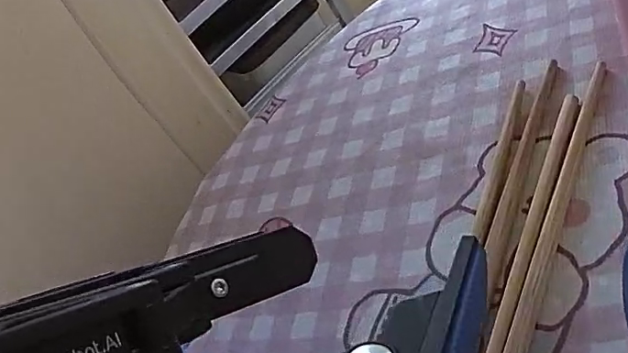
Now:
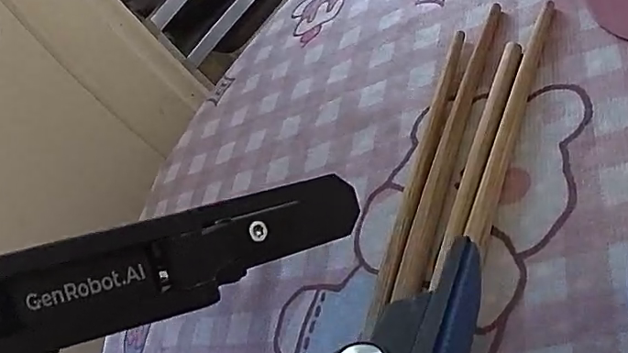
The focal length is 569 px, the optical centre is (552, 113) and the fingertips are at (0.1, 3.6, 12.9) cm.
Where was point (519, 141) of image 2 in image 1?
[579, 177]
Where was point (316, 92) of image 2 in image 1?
[378, 120]
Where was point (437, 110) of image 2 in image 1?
[504, 146]
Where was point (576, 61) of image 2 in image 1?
[626, 115]
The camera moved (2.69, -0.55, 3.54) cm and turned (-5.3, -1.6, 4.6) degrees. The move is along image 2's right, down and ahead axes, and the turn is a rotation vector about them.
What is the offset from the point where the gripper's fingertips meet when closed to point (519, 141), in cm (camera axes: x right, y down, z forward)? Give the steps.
Same point in image 1: (579, 177)
Lens distortion: small
Without the rotation = (579, 177) rotated by (5.3, 1.6, -4.6) degrees = (598, 121)
Shift in x = 598 - 519 = 79 px
Pixels from centre = 598 - 552 = 46 px
Depth = (focal length * move right - pixels from centre * move ahead) / shift = (569 * 2.69 - 46 * 3.54) / 79 = (1530.61 - 162.84) / 79 = 1367.77 / 79 = 17.3 cm
Right of the camera = (x - centre x) * depth / focal length = (519 - 552) * 17.3 / 569 = -1.0 cm
Down from the camera = (y - centre y) * depth / focal length = (141 - 113) * 17.3 / 569 = 0.9 cm
From the fingertips = (right, down, depth) - fingertips = (-1.0, 0.9, 17.3) - (0.1, 3.6, 12.9) = (-1.1, -2.7, 4.4) cm
Would the fingertips close on that exact spot? no
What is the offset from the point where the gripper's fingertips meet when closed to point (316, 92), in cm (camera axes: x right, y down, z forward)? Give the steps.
Same point in image 1: (378, 120)
Lens distortion: too large to triangulate
Depth by eye ≈ 24.3 cm
Right of the camera ≈ -10.7 cm
Down from the camera ≈ -1.0 cm
From the fingertips = (right, down, depth) - fingertips = (-10.7, -1.0, 24.3) - (0.1, 3.6, 12.9) = (-10.8, -4.6, 11.4) cm
Would the fingertips close on that exact spot? no
